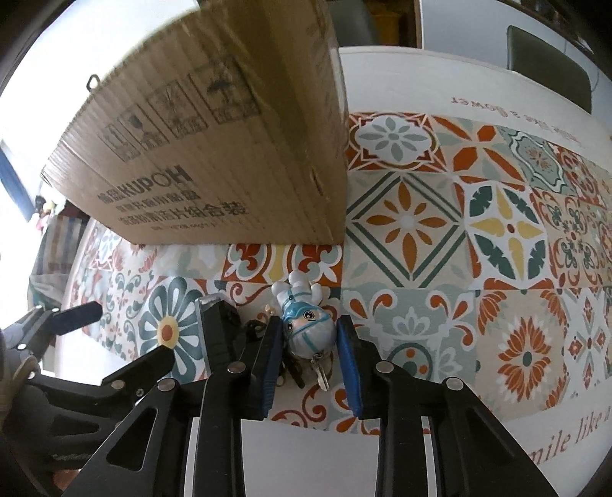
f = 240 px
**Question:** 100mm — is the point at 182,297 closer than that to the camera? Format: JSON
**Answer:** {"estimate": false}

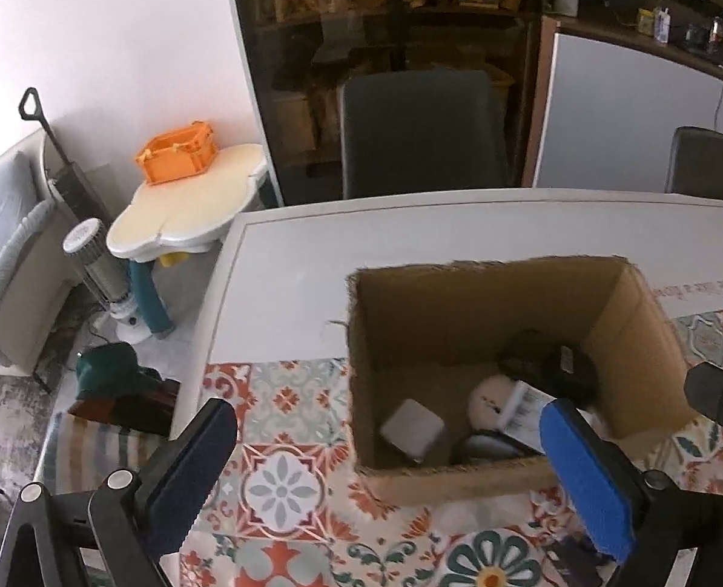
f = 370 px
**Question:** 700mm — is the point at 691,261 closer than that to the camera? Format: JSON
**Answer:** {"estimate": true}

